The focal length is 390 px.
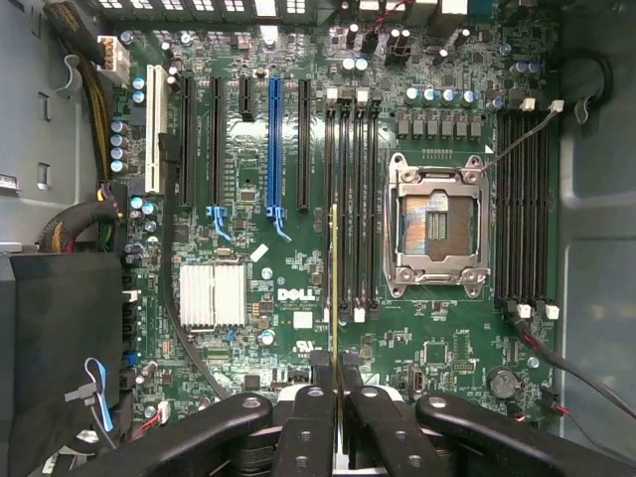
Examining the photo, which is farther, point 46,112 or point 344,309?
point 344,309

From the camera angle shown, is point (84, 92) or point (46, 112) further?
point (84, 92)

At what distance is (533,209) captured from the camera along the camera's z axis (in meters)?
0.283

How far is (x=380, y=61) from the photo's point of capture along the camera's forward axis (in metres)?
0.280

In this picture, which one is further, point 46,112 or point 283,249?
point 283,249

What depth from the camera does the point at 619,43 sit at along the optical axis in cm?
23.7

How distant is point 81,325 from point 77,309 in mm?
10

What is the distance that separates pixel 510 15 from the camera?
276mm

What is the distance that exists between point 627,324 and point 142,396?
317 millimetres

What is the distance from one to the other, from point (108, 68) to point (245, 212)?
127mm

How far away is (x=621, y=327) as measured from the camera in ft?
0.761

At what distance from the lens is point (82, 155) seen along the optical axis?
252 millimetres

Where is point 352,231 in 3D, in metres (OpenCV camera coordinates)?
(0.025, -0.009, 0.277)

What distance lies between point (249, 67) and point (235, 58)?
0.012 meters

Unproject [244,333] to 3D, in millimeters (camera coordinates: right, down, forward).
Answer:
(-51, 64, 279)

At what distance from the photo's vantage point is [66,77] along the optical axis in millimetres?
233

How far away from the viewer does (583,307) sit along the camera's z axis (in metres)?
0.263

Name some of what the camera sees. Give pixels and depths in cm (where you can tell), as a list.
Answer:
- Dell motherboard (297, 299): 28.0 cm
- ram (336, 282)
